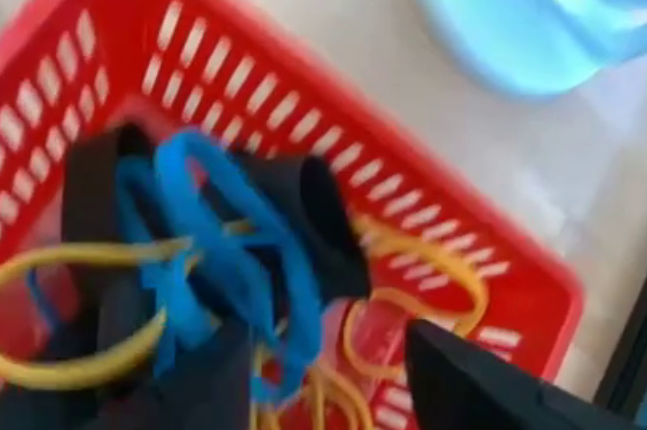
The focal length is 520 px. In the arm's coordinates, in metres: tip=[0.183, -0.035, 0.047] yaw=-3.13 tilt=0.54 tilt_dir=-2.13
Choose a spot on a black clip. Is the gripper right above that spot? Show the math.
Black clip: pixel (304, 222)
Spot straight below the gripper: (292, 334)
Error right in the image: about 0.001 m
Error up in the image: about 0.029 m
Image right, in the arm's axes = (cos(yaw), sin(yaw)) = (cos(-3.13), sin(-3.13)) = (-1.000, -0.012)
Image up, in the arm's axes = (-sin(yaw), cos(yaw)) = (0.012, -1.000)
Move = error right * image right + error up * image up = 0.001 * (-1.000, -0.012) + 0.029 * (0.012, -1.000) = (-0.001, -0.029) m
New position = tip + move = (0.183, -0.035) + (-0.001, -0.029) = (0.182, -0.064) m
Distance to move = sqrt((-0.001)^2 + (-0.029)^2) = 0.029 m
Lined up (within 0.02 m)? 0.029 >= 0.02, so no
